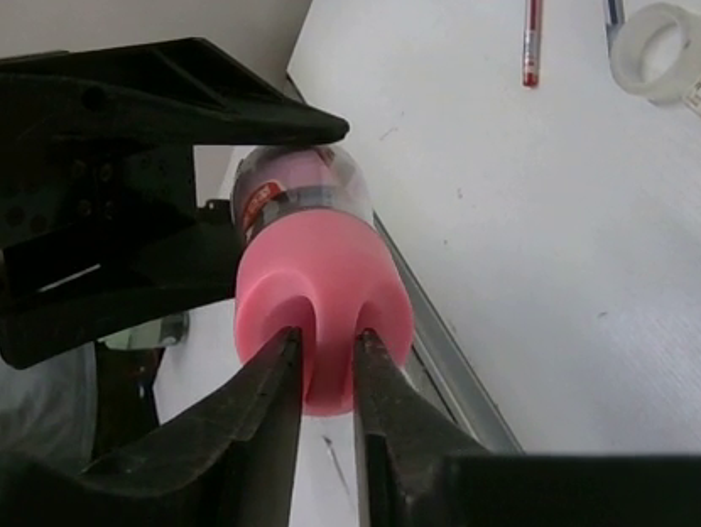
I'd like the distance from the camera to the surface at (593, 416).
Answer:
approximately 15.6 inches
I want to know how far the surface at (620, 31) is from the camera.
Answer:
approximately 15.2 inches
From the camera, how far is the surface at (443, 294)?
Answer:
approximately 20.8 inches
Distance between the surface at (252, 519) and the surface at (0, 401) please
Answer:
approximately 52.3 inches
